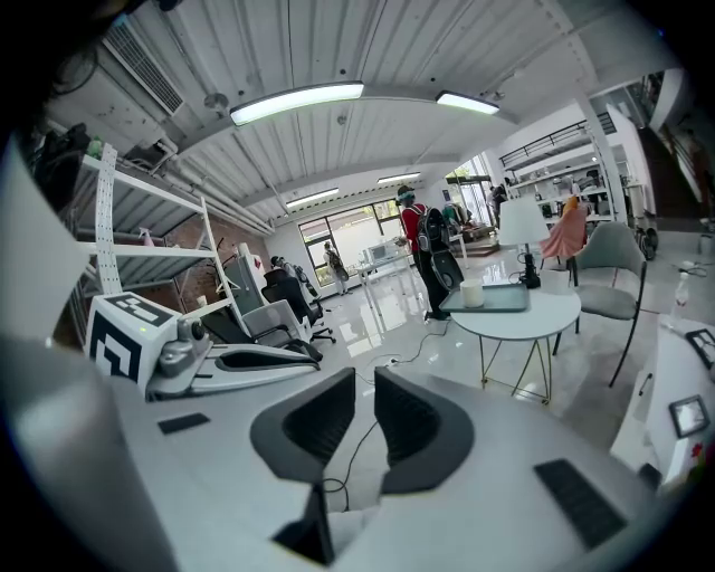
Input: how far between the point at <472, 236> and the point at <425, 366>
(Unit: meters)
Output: 4.79 m.
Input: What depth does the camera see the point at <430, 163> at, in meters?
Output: 3.43 m.
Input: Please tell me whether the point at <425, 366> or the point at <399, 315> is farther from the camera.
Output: The point at <399, 315>.
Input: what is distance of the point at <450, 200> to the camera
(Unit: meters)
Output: 4.61 m.
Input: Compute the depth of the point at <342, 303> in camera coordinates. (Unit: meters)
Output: 3.94 m.
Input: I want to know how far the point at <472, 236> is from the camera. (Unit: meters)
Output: 4.47 m.
